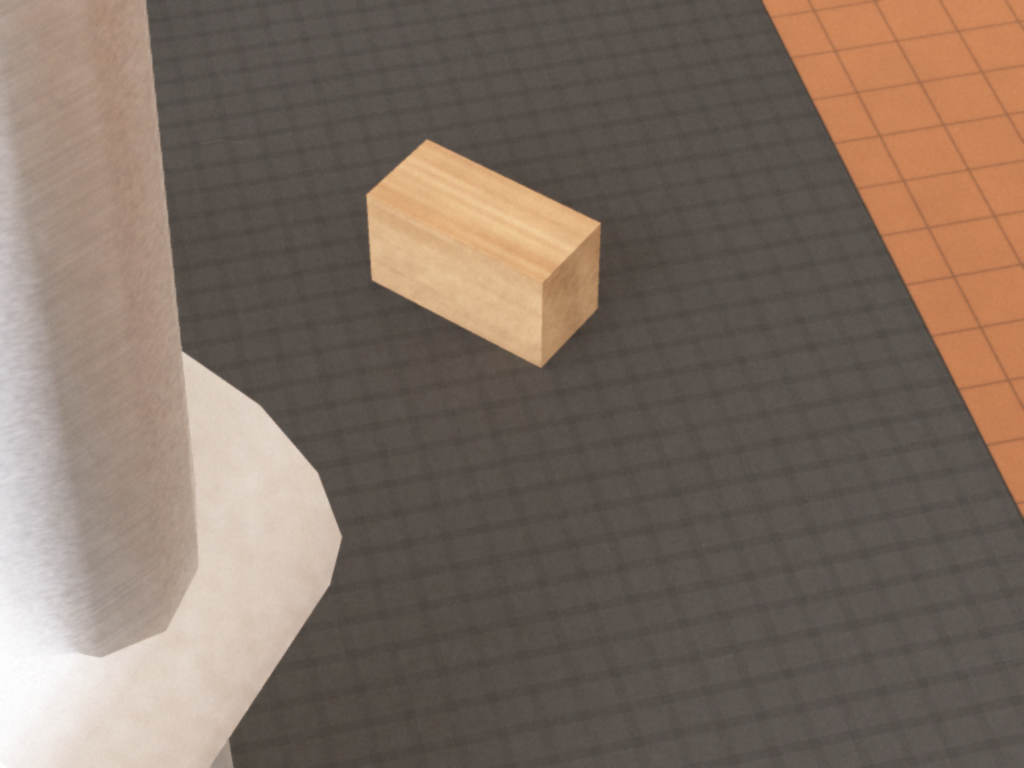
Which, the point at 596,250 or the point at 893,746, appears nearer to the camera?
the point at 893,746

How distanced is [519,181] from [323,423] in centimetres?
11.3

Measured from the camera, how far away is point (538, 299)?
631 millimetres

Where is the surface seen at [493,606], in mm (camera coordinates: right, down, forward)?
(-5, 58, 594)

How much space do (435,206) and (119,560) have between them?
0.304 meters

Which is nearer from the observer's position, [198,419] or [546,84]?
[198,419]

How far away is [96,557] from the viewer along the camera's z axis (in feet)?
1.144

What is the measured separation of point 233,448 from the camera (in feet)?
1.290

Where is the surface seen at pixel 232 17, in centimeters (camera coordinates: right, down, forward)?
(-9.3, -12.2, 75.6)

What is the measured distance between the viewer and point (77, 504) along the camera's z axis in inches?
13.26

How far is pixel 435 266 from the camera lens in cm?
65.1

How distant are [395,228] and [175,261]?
7.3 centimetres

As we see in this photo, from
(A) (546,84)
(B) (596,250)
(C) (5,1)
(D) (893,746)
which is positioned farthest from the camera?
(A) (546,84)

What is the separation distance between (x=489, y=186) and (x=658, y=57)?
118 mm

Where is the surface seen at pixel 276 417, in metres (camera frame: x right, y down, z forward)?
(-0.066, 0.009, 0.638)

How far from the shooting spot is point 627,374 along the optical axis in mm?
649

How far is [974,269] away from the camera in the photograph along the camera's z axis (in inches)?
72.48

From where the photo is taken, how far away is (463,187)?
2.135 feet

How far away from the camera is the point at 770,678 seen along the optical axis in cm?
57.9

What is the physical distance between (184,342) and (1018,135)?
1.410 meters

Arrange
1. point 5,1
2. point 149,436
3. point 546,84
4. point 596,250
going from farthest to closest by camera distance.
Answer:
point 546,84
point 596,250
point 149,436
point 5,1

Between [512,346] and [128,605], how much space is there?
11.78 inches

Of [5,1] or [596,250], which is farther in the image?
[596,250]
